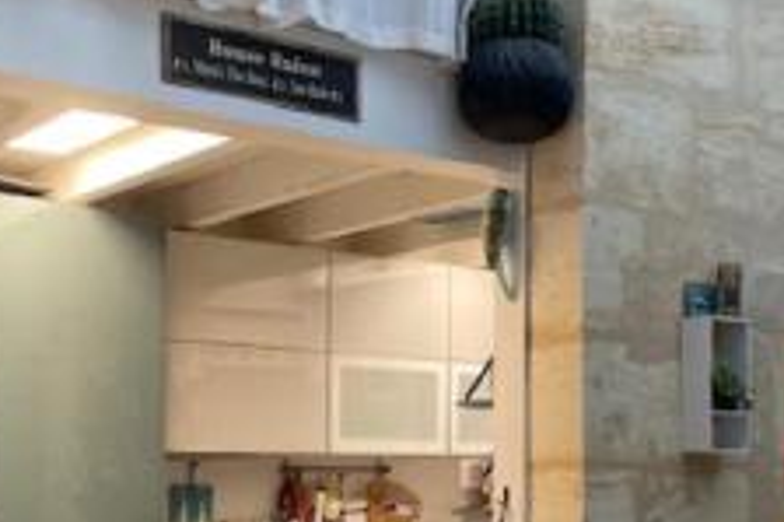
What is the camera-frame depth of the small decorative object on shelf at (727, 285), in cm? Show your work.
Edge pixels: (728, 262), (728, 314)
Physical span parallel to the image plane ≈ 14.6 cm
Span in pixels = 314 - 262 = 52 px
Focal length ≈ 1260 px
Depth = focal length * physical span / span in pixels = 1260 * 14.6 / 52 = 353.8 cm
